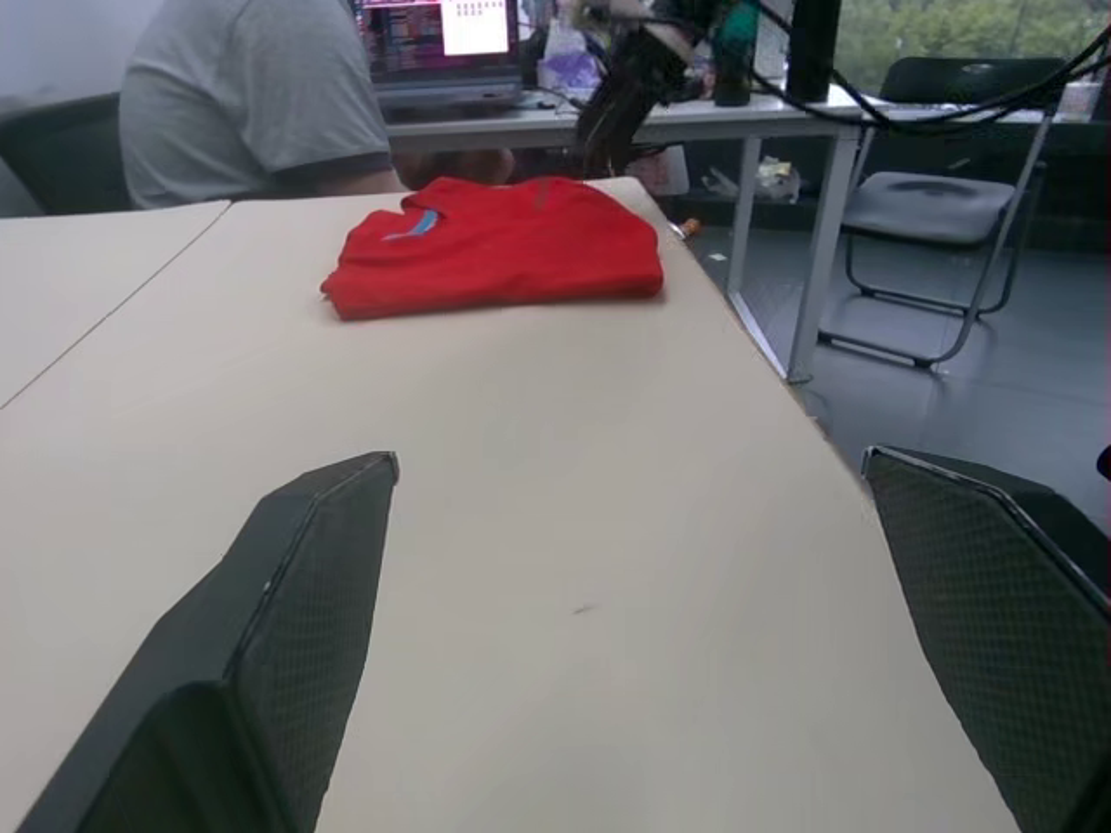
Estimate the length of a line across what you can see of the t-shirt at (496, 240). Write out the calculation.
True span ≈ 21.6 cm
Opposite edges: (341, 252), (653, 228)
Span in pixels = √((653 - 341)² + (252 - 228)²) = 313 px
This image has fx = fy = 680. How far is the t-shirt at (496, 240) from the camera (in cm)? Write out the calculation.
Distance = focal length · true span / span in pixels = 680 · 21.6 / 313 = 46.9 cm
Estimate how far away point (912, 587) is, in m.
0.09
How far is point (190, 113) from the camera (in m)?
0.87
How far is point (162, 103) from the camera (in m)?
0.86
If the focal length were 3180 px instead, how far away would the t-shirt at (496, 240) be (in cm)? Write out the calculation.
Distance = focal length · true span / span in pixels = 3180 · 21.6 / 313 = 219.5 cm
